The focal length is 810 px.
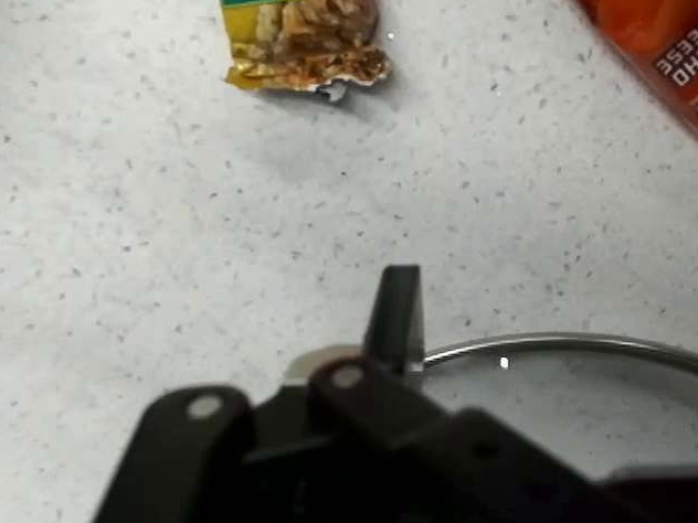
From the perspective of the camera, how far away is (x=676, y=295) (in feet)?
0.888

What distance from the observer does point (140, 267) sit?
0.295m

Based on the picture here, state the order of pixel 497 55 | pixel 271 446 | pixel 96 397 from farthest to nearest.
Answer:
pixel 96 397
pixel 497 55
pixel 271 446

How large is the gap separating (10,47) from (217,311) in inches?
4.22

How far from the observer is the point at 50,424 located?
32.2cm

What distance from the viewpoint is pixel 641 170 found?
25.7 cm

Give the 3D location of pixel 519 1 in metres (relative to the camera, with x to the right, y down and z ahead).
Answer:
(0.053, -0.082, 0.245)

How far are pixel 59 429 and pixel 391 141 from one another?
0.540 feet

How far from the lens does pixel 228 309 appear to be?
0.297 meters

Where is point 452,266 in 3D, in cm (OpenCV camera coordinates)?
(3.6, 0.2, 27.9)

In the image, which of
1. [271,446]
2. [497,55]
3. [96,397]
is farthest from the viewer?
[96,397]

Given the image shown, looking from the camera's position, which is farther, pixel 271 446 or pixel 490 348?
pixel 490 348

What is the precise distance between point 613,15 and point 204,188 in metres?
0.145

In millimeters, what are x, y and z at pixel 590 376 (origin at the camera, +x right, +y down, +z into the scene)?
(87, 42, 286)

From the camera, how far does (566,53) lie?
0.814ft

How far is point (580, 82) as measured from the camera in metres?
0.250

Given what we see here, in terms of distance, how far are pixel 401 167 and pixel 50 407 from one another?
0.158 m

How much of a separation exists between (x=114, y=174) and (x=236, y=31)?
0.074 meters

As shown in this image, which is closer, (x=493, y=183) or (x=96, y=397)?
(x=493, y=183)

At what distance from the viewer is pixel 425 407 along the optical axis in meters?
0.107

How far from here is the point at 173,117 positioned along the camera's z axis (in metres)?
0.275

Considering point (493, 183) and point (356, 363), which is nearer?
point (356, 363)

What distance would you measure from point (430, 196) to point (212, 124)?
0.075 metres
